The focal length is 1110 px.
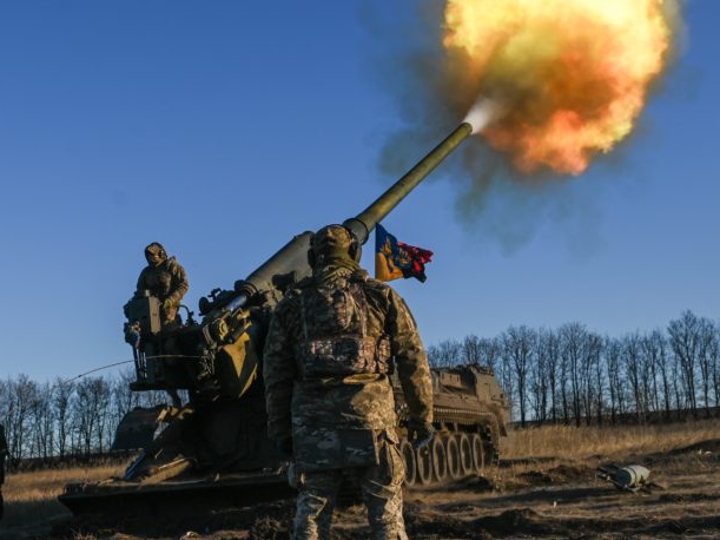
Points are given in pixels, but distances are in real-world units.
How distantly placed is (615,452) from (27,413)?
54.0 metres

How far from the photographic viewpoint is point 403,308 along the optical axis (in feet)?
19.2

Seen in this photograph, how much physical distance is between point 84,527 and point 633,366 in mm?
66452

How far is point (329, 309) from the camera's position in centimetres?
568

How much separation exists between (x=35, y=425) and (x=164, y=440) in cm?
6221

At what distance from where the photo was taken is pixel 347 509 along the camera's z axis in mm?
12370

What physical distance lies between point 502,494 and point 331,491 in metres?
9.44

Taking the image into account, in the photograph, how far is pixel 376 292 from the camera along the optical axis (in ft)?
19.0

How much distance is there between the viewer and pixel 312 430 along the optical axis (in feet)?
18.5

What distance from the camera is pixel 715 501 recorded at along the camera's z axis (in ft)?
37.5

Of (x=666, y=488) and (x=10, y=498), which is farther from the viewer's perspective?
(x=10, y=498)

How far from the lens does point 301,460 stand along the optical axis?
222 inches

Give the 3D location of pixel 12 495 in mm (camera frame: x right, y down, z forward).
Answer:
(-6499, 4219, 20665)

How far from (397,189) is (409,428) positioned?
1020 cm

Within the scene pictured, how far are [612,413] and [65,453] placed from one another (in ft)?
115

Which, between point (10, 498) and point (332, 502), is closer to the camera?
point (332, 502)

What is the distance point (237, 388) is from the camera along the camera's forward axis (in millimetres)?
13257

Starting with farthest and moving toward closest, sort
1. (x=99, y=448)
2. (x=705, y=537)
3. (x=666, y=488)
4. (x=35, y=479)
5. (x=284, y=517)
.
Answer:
1. (x=99, y=448)
2. (x=35, y=479)
3. (x=666, y=488)
4. (x=284, y=517)
5. (x=705, y=537)

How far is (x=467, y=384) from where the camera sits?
2162 cm

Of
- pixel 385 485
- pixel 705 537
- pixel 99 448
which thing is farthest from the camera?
pixel 99 448

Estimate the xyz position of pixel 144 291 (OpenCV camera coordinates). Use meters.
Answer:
(-2.66, 0.27, 13.59)

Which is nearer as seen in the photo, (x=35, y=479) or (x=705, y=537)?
(x=705, y=537)

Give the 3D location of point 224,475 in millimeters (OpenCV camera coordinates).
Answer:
(-1549, 2345, 12702)
